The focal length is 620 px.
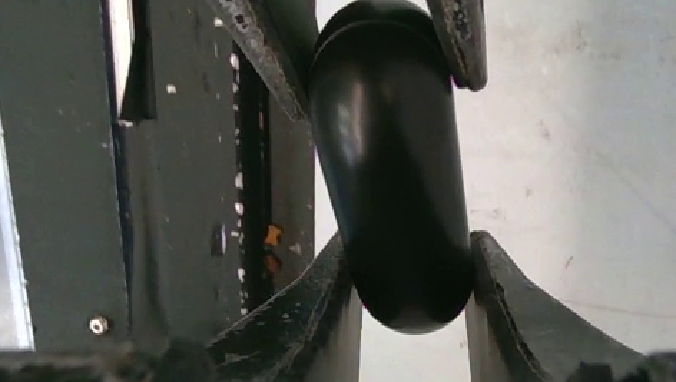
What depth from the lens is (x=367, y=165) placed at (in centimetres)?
9.9

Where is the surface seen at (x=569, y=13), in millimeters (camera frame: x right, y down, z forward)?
(90, -69, 228)

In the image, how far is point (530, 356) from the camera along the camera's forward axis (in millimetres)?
72

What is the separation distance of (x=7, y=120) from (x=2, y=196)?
4.0 centimetres

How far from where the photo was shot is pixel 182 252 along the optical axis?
30.8 centimetres

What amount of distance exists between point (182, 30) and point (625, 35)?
0.603 feet

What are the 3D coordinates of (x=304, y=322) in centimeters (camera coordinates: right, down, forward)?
(-0.5, 1.9, 9.1)

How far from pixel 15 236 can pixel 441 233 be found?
0.952 feet

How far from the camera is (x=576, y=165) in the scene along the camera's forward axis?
244 millimetres

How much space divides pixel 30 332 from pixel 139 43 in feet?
0.564

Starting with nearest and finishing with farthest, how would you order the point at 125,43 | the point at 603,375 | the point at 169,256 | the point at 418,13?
the point at 603,375, the point at 418,13, the point at 125,43, the point at 169,256

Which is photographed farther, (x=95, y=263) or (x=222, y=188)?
(x=95, y=263)

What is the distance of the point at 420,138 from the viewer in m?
0.097

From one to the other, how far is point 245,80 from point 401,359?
0.148 meters

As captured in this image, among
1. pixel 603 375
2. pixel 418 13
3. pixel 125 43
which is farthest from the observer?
pixel 125 43

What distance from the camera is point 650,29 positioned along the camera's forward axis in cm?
22.0

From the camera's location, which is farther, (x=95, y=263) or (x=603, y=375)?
(x=95, y=263)

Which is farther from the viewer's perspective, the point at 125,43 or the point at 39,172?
the point at 39,172

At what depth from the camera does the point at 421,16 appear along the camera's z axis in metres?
0.100

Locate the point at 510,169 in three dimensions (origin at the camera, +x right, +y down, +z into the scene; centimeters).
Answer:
(7.3, -0.9, 25.3)

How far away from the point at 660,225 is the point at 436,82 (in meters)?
0.189

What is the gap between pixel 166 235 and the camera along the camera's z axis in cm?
30.8

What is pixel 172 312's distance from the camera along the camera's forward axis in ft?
1.051
